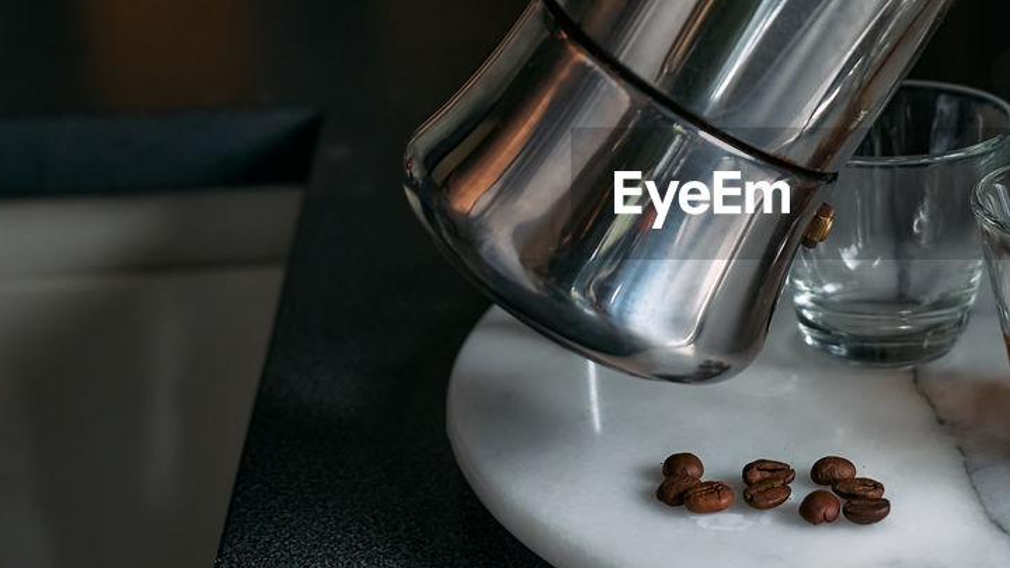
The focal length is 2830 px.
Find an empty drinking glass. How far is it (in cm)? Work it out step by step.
Position in the image: (905, 229)
Edge pixels: (852, 358), (963, 89)
Apparent size = sqrt((963 - 852)**2 + (358 - 89)**2) = 291 px
Actual size ~ 6.5 cm
Distance from the camera = focal length * actual size / apparent size = 2830 * 6.5 / 291 = 63.2 cm
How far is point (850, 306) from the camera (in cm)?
63.6
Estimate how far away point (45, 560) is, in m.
0.79
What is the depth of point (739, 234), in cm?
54.2
